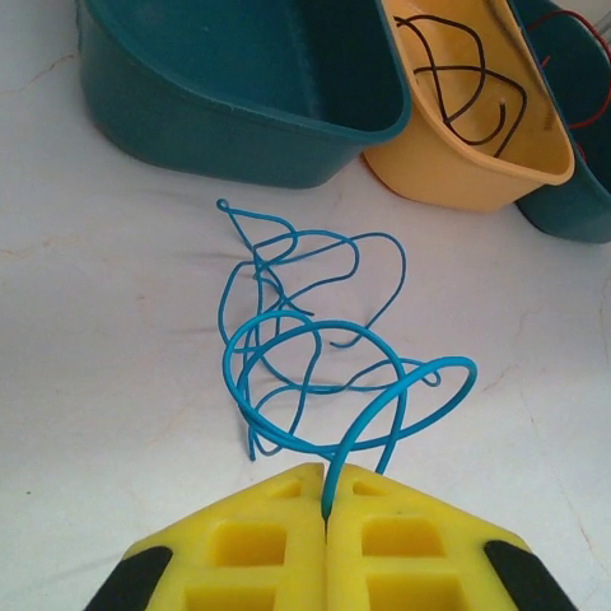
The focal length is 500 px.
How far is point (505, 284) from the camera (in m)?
0.364
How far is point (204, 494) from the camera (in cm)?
19.4
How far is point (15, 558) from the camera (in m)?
0.156
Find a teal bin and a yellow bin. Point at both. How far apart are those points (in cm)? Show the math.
Teal bin: at (264, 92), depth ~ 29.9 cm
Yellow bin: at (428, 164), depth ~ 29.8 cm
Offset across the image ~ 10.7 cm
Depth offset = 29.9 - 29.8 = 0.1 cm
Distance = sqrt(offset across the image**2 + depth offset**2) = sqrt(10.7**2 + 0.1**2) = 10.7 cm
